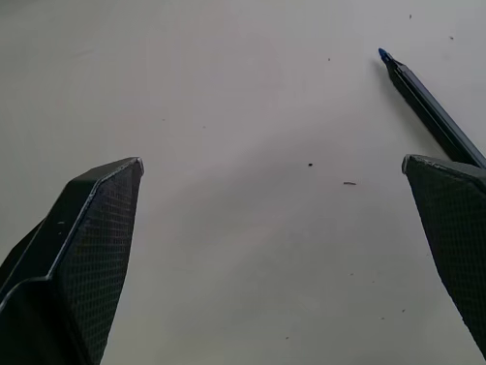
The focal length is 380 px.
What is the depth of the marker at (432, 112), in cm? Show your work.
Actual span ~ 1.2 cm
Endpoints: (422, 121), (441, 105)
Span in pixels = sqrt((441 - 422)**2 + (121 - 105)**2) = 25 px
Distance = focal length * actual span / span in pixels = 380 * 1.2 / 25 = 18.2 cm
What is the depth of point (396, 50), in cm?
21.2
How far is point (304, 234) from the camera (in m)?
0.146
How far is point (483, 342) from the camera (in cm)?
7.1
